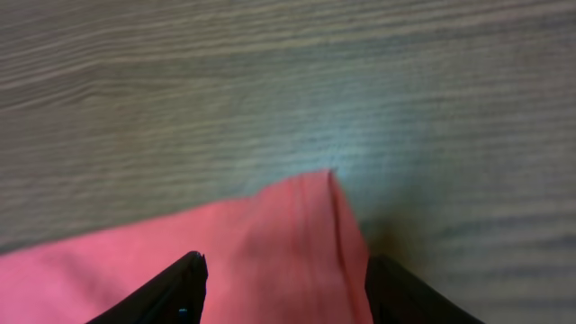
Operator: How much distance separates the camera from the spot at 206,186?
(A) 3.6 cm
(B) 7.3 cm
(C) 15.0 cm
(D) 1.8 cm
Robot: (C)
Operator: How far is the spot at 246,168 from where the picture was taken?
(A) 27.8 cm
(B) 14.7 cm
Robot: (B)
Operator: Report the depth value at the spot at 479,227.
(A) 12.2 cm
(B) 3.3 cm
(C) 23.5 cm
(D) 6.3 cm
Robot: (A)
Operator: How much distance separates the camera from the spot at 299,148?
(A) 21.2 cm
(B) 14.3 cm
(C) 9.6 cm
Robot: (B)
Operator: Depth reading at the spot at 372,137?
(A) 13.6 cm
(B) 3.4 cm
(C) 27.3 cm
(D) 6.8 cm
Robot: (A)
Operator: depth of the spot at 487,70
(A) 72.6 cm
(B) 13.1 cm
(C) 41.0 cm
(D) 23.1 cm
Robot: (B)
Operator: what is distance of the spot at 339,117 to the camera
(A) 63.6 cm
(B) 14.1 cm
(C) 30.0 cm
(D) 6.6 cm
Robot: (B)
